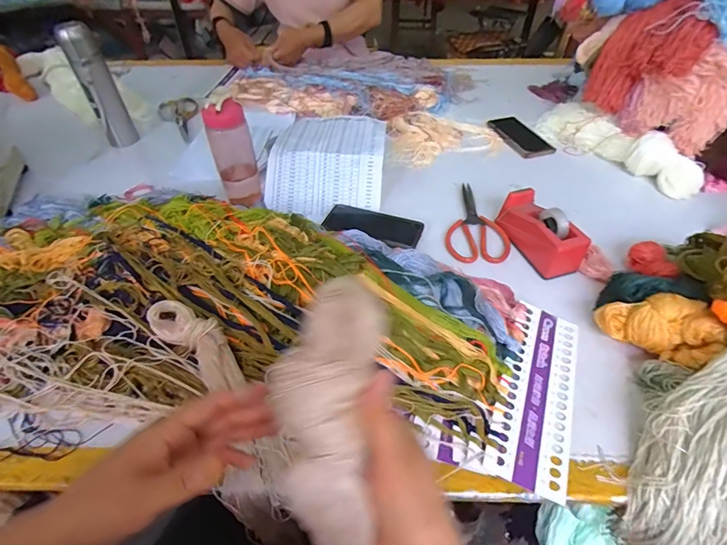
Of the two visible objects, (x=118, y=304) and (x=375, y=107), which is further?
(x=375, y=107)

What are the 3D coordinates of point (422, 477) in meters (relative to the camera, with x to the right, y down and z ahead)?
(0.037, 0.131, 0.256)

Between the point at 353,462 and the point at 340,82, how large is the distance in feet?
3.18

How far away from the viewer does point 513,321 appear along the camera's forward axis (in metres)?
0.54

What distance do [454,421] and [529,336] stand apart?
164 millimetres

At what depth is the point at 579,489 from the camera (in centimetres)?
41.0

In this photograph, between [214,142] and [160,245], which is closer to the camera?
[160,245]

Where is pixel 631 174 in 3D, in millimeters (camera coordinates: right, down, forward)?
(531, -194, 795)

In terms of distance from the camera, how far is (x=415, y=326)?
516mm

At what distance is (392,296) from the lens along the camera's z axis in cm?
53.0

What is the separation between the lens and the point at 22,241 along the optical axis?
605 mm

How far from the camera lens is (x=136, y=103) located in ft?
3.14

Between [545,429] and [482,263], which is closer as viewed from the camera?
[545,429]

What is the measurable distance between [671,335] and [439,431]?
303 mm

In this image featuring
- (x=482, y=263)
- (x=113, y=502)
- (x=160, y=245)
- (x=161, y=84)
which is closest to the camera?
(x=113, y=502)

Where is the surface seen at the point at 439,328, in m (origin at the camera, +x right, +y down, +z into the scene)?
(0.098, 0.072, 0.518)

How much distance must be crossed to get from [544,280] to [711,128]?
0.50 m

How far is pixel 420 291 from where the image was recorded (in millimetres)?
544

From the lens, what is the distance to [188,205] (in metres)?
0.61

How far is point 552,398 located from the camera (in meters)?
0.48

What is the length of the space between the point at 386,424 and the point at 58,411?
0.43 m

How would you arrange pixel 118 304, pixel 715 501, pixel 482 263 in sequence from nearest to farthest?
pixel 715 501 < pixel 118 304 < pixel 482 263

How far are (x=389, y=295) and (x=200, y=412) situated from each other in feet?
0.93
